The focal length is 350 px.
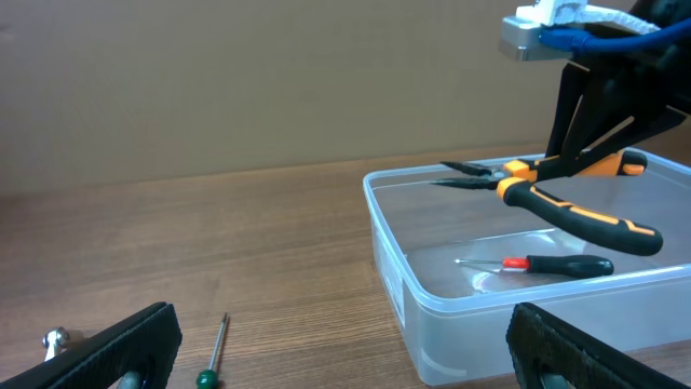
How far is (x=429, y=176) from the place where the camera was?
33.9 centimetres

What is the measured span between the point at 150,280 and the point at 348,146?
0.374m

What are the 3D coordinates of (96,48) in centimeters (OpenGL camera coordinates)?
(-35.4, 20.9, -49.1)

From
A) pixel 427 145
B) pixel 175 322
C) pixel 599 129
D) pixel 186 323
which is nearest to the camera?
pixel 175 322

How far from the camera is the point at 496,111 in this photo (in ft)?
2.105

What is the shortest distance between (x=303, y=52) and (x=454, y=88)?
263 mm

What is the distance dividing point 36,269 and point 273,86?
1.262 feet

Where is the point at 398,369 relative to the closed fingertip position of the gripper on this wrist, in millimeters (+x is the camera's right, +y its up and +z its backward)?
(42, -100, -175)

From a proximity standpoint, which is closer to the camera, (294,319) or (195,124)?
(294,319)

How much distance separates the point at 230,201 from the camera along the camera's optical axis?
515 mm

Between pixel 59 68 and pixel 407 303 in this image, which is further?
pixel 59 68

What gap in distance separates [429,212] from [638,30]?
209mm

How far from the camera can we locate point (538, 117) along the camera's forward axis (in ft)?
2.170

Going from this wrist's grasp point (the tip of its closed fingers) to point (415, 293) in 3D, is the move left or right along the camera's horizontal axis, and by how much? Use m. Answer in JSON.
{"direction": "right", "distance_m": 0.043}

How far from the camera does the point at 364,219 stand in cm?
45.7

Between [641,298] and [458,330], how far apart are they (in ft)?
0.416

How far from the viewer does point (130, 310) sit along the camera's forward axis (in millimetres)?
334

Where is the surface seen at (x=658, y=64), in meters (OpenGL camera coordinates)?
(0.181, 0.076, -0.201)

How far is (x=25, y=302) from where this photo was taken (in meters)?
0.350

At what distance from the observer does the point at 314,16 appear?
0.519m

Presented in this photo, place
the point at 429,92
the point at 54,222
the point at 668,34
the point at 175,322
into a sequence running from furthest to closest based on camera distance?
the point at 429,92 → the point at 54,222 → the point at 668,34 → the point at 175,322

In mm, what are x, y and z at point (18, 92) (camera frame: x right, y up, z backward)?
(-473, 149, -502)

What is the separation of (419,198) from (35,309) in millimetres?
393

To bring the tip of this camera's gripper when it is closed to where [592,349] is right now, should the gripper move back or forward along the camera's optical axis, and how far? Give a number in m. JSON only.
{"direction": "back", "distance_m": 0.029}

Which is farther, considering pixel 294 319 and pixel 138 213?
pixel 138 213

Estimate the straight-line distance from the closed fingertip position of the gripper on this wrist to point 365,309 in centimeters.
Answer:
24.0

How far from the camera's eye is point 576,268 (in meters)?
0.339
